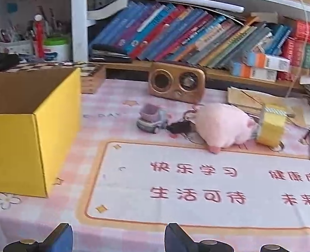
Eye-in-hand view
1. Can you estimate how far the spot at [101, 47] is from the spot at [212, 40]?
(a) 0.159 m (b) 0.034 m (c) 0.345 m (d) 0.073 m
c
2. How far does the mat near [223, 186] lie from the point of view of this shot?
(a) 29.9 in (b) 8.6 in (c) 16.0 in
c
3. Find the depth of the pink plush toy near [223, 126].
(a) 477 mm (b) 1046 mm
a
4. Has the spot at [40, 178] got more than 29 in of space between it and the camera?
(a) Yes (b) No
b
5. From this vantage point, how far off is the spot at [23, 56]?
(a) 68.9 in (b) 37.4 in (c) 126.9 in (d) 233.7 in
b
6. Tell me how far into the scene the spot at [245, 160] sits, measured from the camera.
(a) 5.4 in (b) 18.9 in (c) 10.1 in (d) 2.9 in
b
